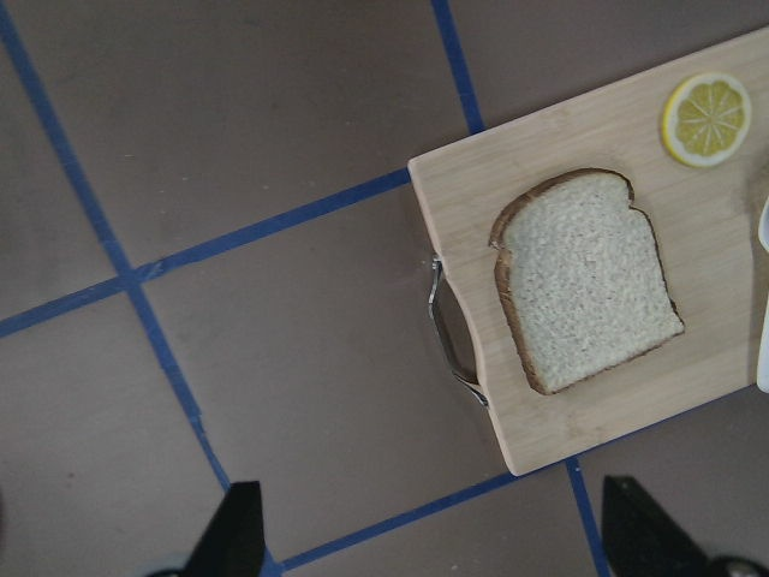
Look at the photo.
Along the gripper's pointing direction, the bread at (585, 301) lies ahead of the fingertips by 20.5 cm.
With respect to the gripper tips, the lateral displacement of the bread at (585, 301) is 11.7 cm right.
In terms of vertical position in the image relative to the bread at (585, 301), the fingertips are further down.
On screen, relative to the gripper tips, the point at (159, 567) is lower.
